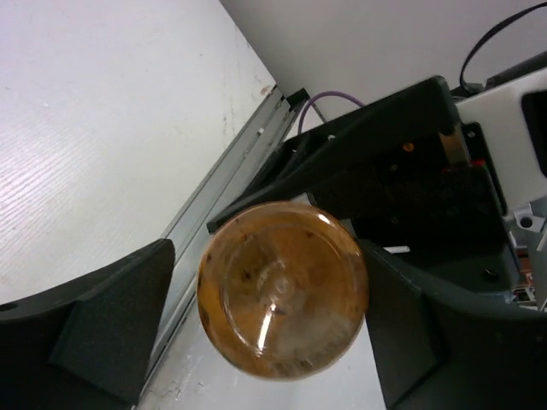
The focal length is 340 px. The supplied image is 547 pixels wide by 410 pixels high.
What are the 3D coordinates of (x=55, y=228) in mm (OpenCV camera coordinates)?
(-197, 17, 296)

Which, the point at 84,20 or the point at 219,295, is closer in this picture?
the point at 219,295

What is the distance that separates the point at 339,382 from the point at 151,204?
433 mm

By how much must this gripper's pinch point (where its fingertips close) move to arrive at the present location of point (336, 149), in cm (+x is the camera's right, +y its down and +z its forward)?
(3.4, -4.5, 0.8)

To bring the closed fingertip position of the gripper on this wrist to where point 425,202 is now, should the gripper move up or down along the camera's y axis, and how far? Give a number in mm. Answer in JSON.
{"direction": "up", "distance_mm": 20}

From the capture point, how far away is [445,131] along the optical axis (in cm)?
15.8

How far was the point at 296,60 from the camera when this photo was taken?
2.281 ft

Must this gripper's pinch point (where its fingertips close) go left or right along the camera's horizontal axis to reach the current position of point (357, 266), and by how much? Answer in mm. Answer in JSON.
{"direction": "right", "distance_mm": 36}

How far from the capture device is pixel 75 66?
35.1 cm

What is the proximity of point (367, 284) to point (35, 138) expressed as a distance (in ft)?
1.062

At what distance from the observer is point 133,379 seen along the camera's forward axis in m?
0.109

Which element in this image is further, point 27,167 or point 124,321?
point 27,167

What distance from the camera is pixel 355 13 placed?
0.610 meters

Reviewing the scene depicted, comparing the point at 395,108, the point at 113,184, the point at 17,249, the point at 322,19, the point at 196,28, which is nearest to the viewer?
the point at 395,108

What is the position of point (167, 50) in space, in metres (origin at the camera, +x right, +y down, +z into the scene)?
(-0.151, -0.221, 0.461)

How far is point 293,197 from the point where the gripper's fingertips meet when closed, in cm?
3.0

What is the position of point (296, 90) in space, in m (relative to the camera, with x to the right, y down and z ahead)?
(0.046, -0.266, 0.746)

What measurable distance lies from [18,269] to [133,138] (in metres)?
0.179

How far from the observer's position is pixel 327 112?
0.783 metres

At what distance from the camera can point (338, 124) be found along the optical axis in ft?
0.595

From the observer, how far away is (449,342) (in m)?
0.067

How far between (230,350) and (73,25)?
406 mm

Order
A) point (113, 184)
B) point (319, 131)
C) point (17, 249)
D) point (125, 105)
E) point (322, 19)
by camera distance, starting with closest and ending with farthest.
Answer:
point (319, 131)
point (17, 249)
point (113, 184)
point (125, 105)
point (322, 19)

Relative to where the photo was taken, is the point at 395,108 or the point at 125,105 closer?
the point at 395,108

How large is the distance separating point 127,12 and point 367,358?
70.5cm

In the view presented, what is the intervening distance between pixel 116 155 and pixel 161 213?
0.263 feet

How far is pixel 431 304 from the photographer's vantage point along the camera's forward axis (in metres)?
0.078
